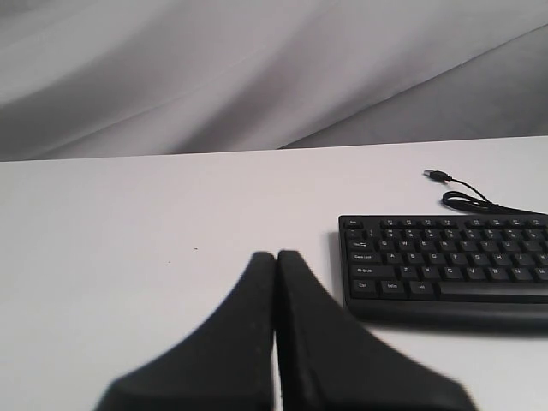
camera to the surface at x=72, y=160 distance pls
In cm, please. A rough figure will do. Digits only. 65
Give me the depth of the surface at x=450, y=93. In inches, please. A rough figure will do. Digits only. 31
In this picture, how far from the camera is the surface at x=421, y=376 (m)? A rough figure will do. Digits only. 0.06
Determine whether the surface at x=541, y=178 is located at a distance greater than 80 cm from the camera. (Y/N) N
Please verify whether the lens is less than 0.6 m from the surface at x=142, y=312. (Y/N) Y
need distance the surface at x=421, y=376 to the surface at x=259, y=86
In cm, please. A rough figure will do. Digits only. 73
